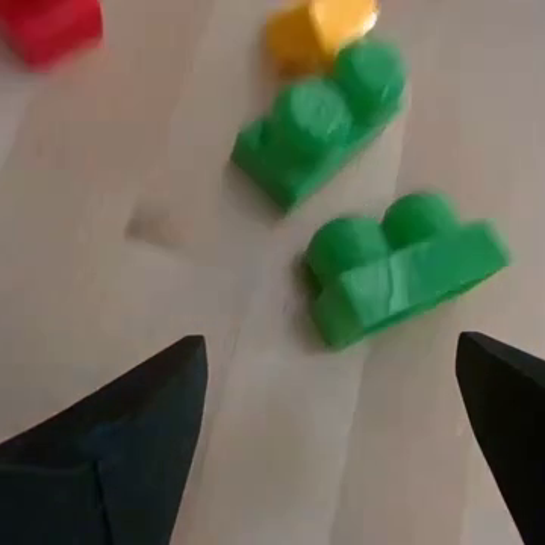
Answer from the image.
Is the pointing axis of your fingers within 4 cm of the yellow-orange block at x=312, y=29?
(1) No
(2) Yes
1
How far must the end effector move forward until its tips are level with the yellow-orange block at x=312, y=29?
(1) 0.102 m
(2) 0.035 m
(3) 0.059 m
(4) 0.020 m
1
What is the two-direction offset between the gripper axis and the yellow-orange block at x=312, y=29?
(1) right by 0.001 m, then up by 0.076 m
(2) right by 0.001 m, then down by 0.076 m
1
